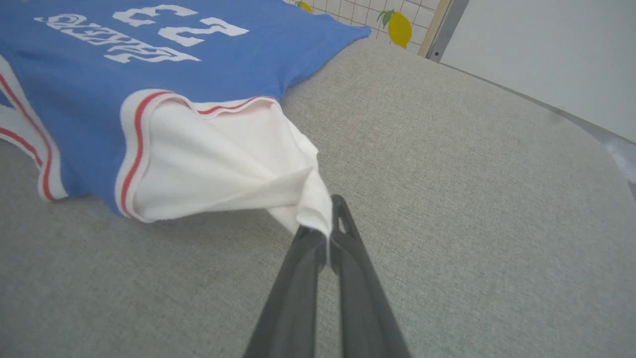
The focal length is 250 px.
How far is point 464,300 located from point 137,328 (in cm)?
19.2

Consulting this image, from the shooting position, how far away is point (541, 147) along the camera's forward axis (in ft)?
0.87

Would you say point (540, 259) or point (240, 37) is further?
point (240, 37)

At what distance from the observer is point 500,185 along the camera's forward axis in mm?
214

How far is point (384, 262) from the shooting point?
159mm

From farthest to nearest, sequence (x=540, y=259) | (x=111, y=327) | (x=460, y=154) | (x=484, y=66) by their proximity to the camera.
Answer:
(x=484, y=66) > (x=460, y=154) > (x=540, y=259) > (x=111, y=327)

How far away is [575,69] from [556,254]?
951 mm

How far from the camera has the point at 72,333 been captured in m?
0.12

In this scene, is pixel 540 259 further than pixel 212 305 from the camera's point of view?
Yes

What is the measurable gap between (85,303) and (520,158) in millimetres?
368

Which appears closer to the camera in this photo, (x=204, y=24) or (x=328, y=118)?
(x=328, y=118)

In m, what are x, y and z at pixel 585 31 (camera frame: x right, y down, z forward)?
(0.791, -0.432, 0.671)

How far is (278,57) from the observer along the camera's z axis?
273 mm

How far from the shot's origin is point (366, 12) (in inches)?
29.89

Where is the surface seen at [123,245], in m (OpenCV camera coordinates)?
(-0.121, 0.042, 0.149)

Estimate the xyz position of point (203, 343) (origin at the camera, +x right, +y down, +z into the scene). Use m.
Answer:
(-0.061, 0.089, 0.128)

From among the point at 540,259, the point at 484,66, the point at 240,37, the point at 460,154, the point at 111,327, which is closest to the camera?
the point at 111,327

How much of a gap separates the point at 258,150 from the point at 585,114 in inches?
47.19

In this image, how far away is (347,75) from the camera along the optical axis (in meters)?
0.29

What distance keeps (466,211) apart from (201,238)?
0.20 metres

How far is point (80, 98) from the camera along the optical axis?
0.446ft

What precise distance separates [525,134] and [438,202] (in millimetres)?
180

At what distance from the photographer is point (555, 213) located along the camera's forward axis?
206 millimetres
